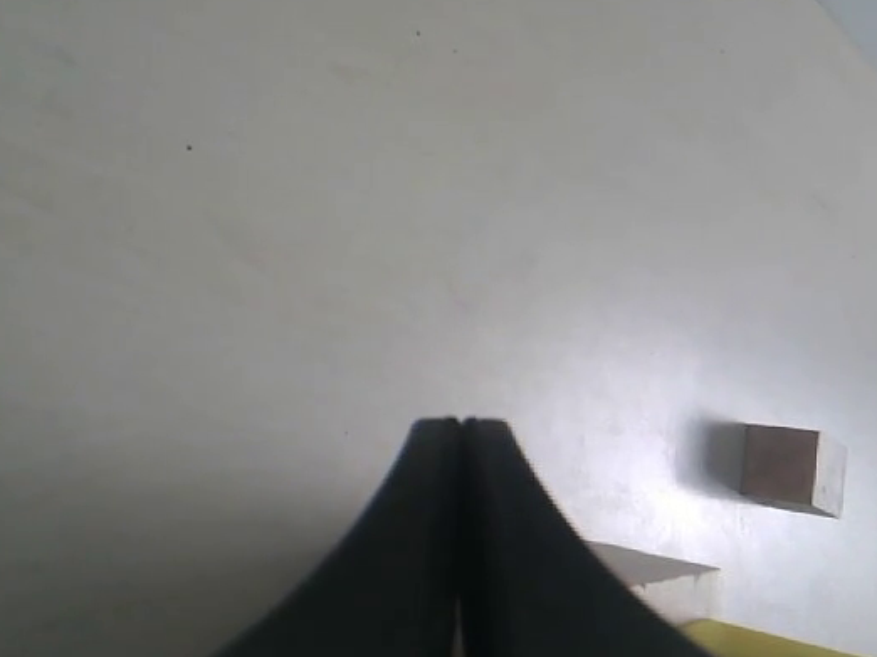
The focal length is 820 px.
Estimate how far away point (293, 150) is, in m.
0.250
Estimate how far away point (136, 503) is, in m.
0.209
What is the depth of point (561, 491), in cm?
33.7
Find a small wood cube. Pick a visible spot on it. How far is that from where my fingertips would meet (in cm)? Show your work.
Where the fingertips would meet: at (470, 480), depth ~ 12.0 cm
Small wood cube: at (792, 466), depth ~ 44.0 cm
Ahead = object depth - fingertip depth = 44.0 - 12.0 = 32.0 cm
Right of the fingertips ~ 17.4 cm
Down from the fingertips ~ 7.7 cm
Distance = sqrt(ahead**2 + right**2 + down**2) = sqrt(32.0**2 + 17.4**2 + 7.7**2) = 37.2 cm
